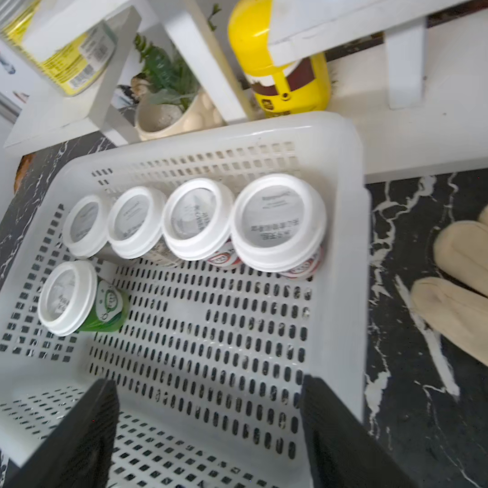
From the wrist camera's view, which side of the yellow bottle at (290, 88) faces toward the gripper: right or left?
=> left
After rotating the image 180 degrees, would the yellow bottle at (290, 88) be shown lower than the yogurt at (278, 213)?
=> yes
